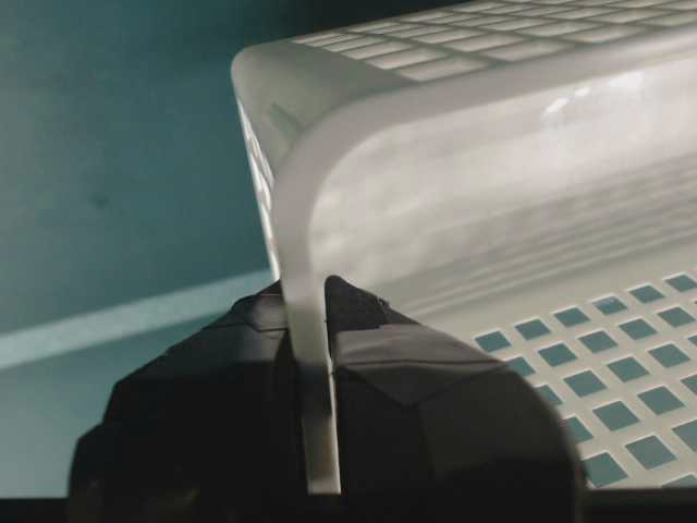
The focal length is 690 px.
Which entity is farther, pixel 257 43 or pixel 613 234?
pixel 613 234

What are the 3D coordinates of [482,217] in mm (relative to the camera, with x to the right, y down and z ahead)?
(53, -14, 248)

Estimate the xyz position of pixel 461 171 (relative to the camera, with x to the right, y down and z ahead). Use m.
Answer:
(0.042, -0.029, 0.234)

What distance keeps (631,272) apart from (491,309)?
5.6 centimetres

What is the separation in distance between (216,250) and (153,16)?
81 mm

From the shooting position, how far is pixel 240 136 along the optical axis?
0.231 metres

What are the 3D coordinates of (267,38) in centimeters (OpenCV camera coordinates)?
(-2.2, -6.9, 21.9)

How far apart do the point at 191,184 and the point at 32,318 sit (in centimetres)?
7.1

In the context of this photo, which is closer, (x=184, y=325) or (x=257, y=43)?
(x=257, y=43)

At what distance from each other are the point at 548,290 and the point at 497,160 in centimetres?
5.2

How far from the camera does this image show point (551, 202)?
25.4 cm

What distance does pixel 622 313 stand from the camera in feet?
0.793

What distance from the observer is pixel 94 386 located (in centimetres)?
25.6

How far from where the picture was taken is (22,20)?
0.194 m

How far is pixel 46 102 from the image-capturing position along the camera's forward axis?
0.677ft

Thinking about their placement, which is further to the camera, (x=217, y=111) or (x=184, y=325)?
(x=184, y=325)

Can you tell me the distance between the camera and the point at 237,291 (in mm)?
257

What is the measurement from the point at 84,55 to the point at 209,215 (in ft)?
0.214

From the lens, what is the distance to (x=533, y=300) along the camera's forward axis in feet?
0.813

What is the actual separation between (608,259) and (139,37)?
181 mm

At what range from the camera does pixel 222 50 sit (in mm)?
217
